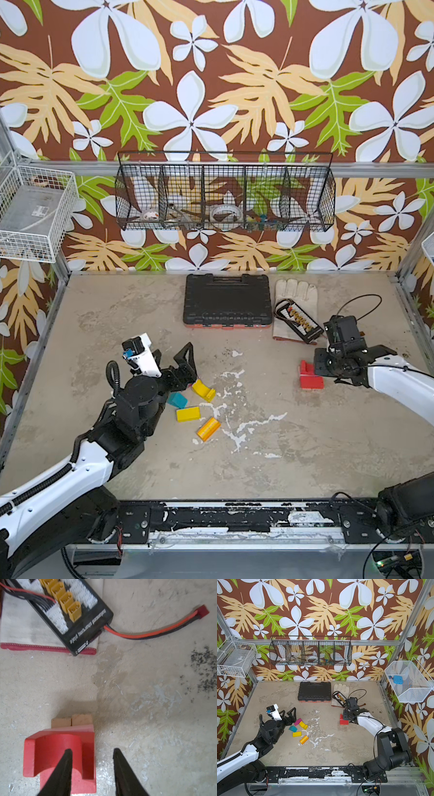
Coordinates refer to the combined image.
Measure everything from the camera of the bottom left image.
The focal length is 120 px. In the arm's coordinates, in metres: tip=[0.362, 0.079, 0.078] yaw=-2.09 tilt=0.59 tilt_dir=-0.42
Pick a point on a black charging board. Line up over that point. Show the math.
Black charging board: pixel (80, 616)
Spot straight below the gripper: (90, 753)
Offset right in the picture ≈ -0.014 m
Offset up in the picture ≈ 0.136 m
Picture right, in the arm's axes = (cos(yaw), sin(yaw)) = (cos(-2.09), sin(-2.09)) = (-0.496, -0.868)
Picture up, in the arm's axes = (-sin(yaw), cos(yaw)) = (0.868, -0.496)
Move = offset right · picture right + offset up · picture up = -0.014 · (-0.496, -0.868) + 0.136 · (0.868, -0.496) = (0.125, -0.055) m
New position = tip + move = (0.362, 0.079) + (0.125, -0.055) = (0.487, 0.024) m
Distance to move = √(0.125² + (-0.055)²) = 0.137 m
Lined up before the move (within 0.02 m)? 0.137 ≥ 0.02, so no
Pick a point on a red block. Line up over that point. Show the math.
Red block: pixel (80, 784)
Spot straight below the gripper: (90, 753)
Offset right in the picture ≈ -0.013 m
Offset up in the picture ≈ -0.040 m
Picture right, in the arm's axes = (cos(yaw), sin(yaw)) = (cos(-2.09), sin(-2.09)) = (-0.496, -0.868)
Picture up, in the arm's axes = (-sin(yaw), cos(yaw)) = (0.868, -0.496)
Move = offset right · picture right + offset up · picture up = -0.013 · (-0.496, -0.868) + (-0.040) · (0.868, -0.496) = (-0.028, 0.031) m
New position = tip + move = (0.362, 0.079) + (-0.028, 0.031) = (0.334, 0.110) m
Distance to move = √((-0.028)² + 0.031²) = 0.042 m
Lined up before the move (within 0.02 m)? 0.042 ≥ 0.02, so no
